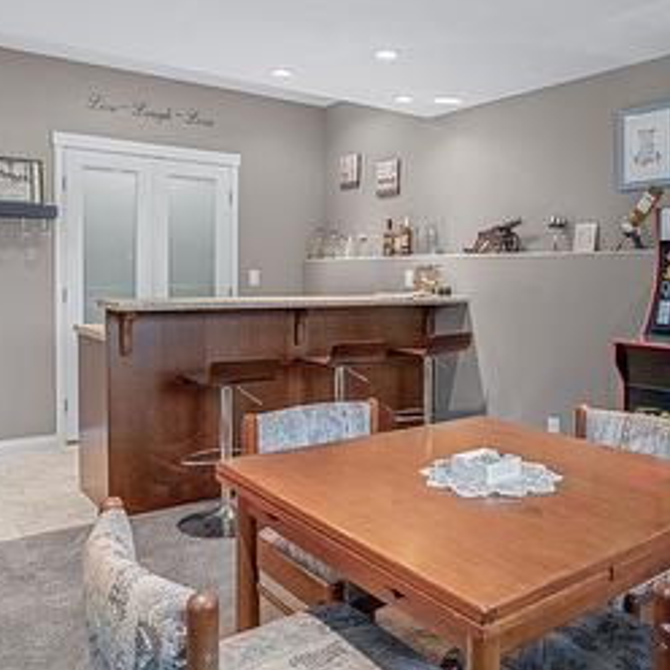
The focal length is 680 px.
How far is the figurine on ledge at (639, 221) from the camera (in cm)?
391.8
